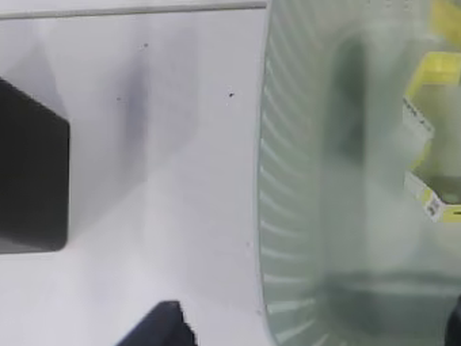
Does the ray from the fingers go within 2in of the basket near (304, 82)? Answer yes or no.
yes
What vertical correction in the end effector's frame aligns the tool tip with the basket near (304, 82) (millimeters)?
down: 21
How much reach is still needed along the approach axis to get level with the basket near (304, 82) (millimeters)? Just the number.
225
